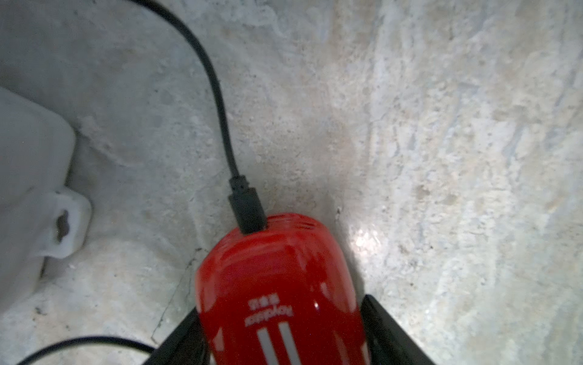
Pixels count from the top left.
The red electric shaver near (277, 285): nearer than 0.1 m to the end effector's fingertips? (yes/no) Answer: Yes
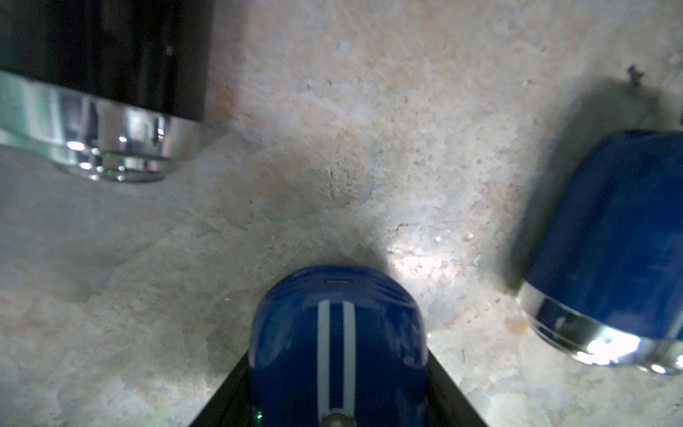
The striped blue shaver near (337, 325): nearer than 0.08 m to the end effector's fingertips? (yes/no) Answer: Yes
